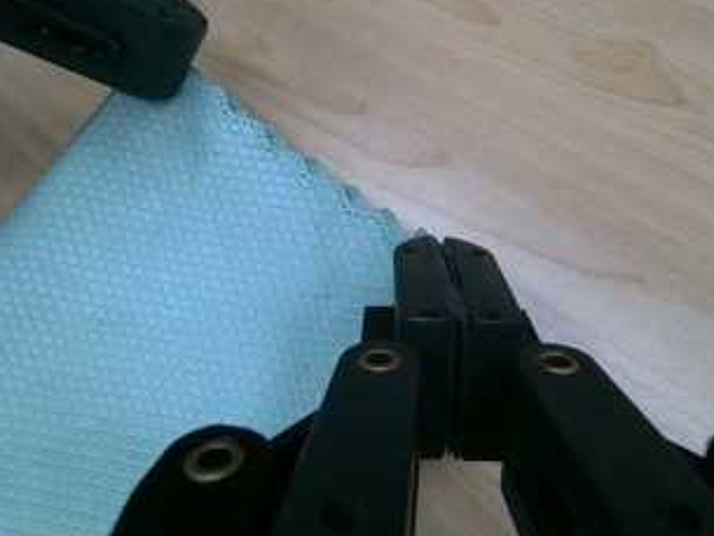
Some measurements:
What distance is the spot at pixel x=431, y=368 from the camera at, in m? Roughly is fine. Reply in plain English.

From where the picture was taken, the spot at pixel x=431, y=368 is about 0.08 m away.

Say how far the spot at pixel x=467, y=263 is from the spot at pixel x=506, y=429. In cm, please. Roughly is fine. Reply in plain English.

As the crow flies, the spot at pixel x=467, y=263 to the spot at pixel x=506, y=429 is 3 cm.

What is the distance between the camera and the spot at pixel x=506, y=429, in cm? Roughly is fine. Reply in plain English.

Along the camera's viewing axis, the spot at pixel x=506, y=429 is 8 cm out.

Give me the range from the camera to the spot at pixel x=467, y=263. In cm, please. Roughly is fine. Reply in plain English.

In camera coordinates, the spot at pixel x=467, y=263 has a depth of 9 cm.

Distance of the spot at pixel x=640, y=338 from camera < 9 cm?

No

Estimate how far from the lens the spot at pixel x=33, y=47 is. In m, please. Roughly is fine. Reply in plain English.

From where the picture was taken, the spot at pixel x=33, y=47 is about 0.12 m away.

